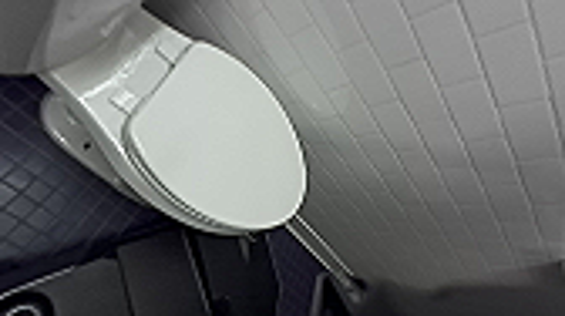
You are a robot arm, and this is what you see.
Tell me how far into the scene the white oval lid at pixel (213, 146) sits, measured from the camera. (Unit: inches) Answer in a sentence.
The white oval lid at pixel (213, 146) appears at a camera distance of 24.3 inches.
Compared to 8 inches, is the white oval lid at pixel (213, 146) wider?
Yes
